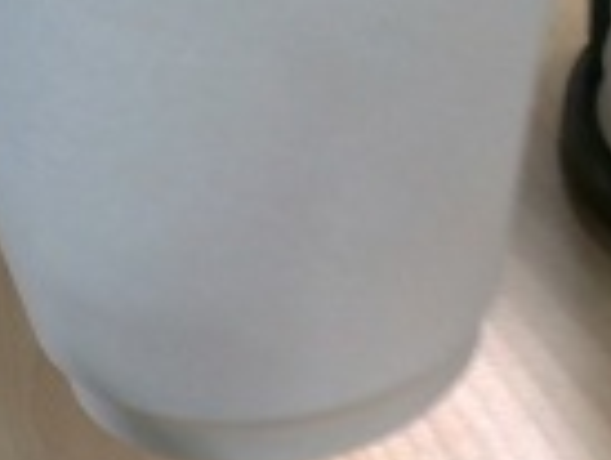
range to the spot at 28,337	9.8 inches.
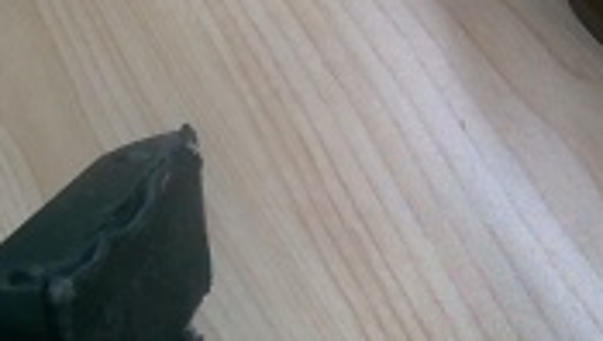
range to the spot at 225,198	7.9 inches.
